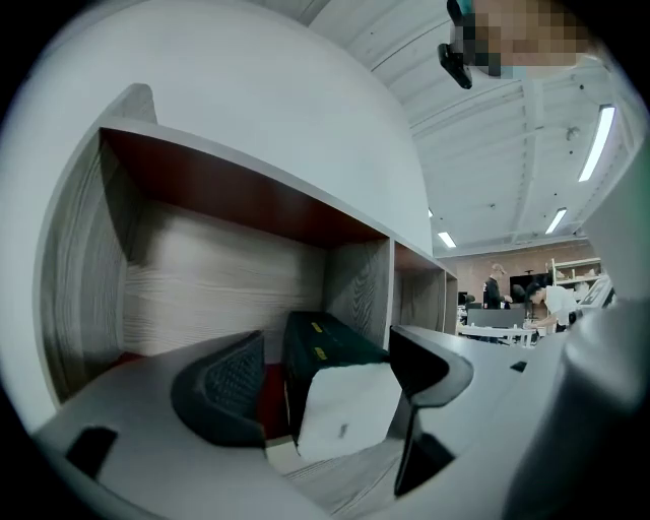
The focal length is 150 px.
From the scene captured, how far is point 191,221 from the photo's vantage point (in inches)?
6.22

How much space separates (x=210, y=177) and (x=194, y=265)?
0.398 feet

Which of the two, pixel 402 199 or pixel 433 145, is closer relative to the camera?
pixel 402 199

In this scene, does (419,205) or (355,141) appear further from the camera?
(419,205)

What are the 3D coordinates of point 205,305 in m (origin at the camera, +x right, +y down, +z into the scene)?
(-0.155, 0.061, 0.162)

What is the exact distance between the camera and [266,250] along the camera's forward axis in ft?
0.72

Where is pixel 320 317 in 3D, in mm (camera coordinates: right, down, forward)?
(-10, 94, 233)

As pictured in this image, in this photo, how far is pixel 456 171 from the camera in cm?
127.4

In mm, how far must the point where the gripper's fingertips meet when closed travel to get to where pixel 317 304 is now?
161

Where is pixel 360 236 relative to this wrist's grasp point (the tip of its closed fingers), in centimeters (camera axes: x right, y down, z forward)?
(3.6, -8.2, 8.6)

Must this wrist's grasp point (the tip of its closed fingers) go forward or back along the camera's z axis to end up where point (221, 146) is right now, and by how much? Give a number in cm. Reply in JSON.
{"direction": "back", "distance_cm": 3.3}

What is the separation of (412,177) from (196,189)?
0.86m

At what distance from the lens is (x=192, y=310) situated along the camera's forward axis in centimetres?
15.1

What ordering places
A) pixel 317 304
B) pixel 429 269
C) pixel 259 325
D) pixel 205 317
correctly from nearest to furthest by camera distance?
pixel 205 317 → pixel 259 325 → pixel 317 304 → pixel 429 269

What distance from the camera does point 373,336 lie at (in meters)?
0.17

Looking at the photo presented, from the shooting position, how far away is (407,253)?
9.71 inches

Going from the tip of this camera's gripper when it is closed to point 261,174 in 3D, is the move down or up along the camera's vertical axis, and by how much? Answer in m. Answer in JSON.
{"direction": "up", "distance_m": 0.113}

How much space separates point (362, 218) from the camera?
0.513 ft

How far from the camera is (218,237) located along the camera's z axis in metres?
0.18

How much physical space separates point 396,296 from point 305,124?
507mm

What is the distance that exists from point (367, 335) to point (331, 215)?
15.3 centimetres

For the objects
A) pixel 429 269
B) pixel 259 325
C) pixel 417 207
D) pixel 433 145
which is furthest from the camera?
pixel 433 145

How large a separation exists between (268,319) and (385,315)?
16.3cm

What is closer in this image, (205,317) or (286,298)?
(205,317)

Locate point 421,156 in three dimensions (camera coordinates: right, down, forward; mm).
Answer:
(976, -1036, 1249)

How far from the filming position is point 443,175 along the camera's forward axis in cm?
140.2

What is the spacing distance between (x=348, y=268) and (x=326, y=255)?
0.07m
